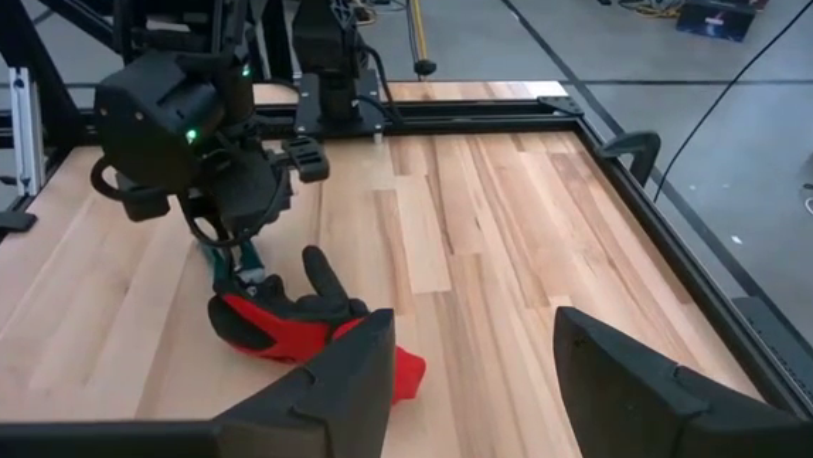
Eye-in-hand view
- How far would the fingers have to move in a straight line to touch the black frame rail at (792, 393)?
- Approx. 42.7 centimetres.
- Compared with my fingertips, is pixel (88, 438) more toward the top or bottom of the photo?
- Bottom.
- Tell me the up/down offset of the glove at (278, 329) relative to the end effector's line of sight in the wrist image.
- 12.9 centimetres down.
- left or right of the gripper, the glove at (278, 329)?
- Left.
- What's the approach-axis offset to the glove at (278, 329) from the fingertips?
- Approx. 21.7 centimetres.
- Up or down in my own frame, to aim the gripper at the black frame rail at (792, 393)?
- Down.
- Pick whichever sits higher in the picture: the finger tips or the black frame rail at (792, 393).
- The finger tips.
